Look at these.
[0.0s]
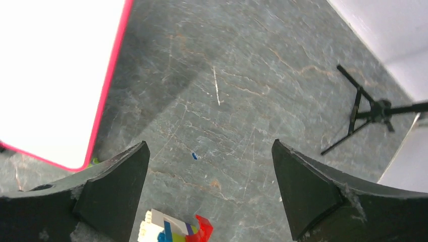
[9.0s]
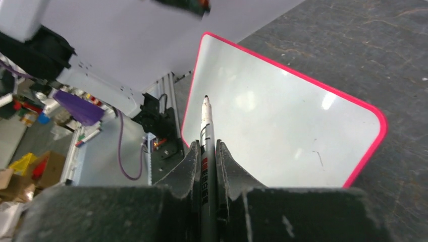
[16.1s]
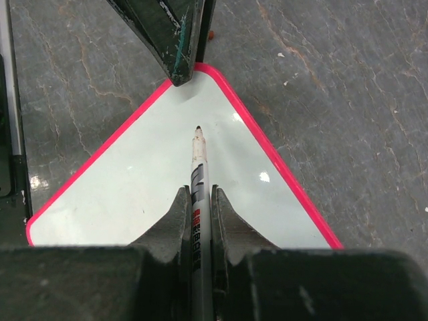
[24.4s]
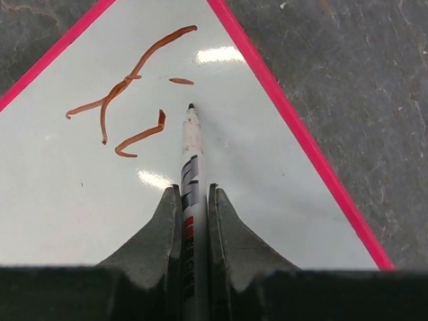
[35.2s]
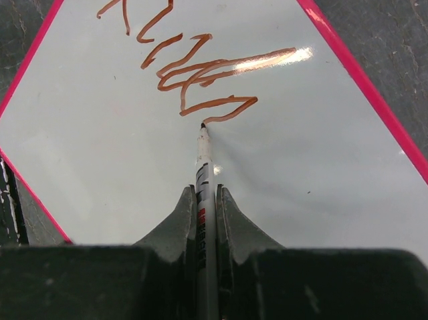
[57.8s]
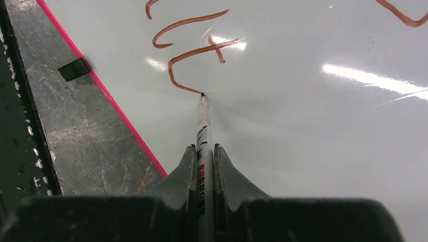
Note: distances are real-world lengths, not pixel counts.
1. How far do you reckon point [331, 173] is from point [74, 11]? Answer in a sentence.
Point [331, 173] and point [74, 11] are 23.1 centimetres apart.
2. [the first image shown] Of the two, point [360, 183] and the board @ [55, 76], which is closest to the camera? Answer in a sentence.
Comparing how far point [360, 183] and the board @ [55, 76] are from the camera, the nearer is point [360, 183].
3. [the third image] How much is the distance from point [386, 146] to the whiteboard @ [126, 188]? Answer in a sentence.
The distance from point [386, 146] to the whiteboard @ [126, 188] is 40.1 centimetres.
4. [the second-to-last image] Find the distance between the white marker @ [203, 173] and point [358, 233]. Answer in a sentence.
The segment joining the white marker @ [203, 173] and point [358, 233] has a length of 9.9 centimetres.
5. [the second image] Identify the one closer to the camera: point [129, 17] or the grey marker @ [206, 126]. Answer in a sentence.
Comparing point [129, 17] with the grey marker @ [206, 126], the nearer to the camera is the grey marker @ [206, 126].
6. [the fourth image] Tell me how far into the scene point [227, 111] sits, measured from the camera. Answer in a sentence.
The distance between the lens and point [227, 111] is 18.3 centimetres.
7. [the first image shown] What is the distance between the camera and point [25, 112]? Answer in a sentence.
The distance between the lens and point [25, 112] is 25.0 centimetres.
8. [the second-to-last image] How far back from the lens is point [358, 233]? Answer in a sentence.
The distance between the lens and point [358, 233] is 16.8 centimetres.
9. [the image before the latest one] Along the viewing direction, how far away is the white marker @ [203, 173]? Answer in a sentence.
The white marker @ [203, 173] has a depth from the camera of 14.9 centimetres.
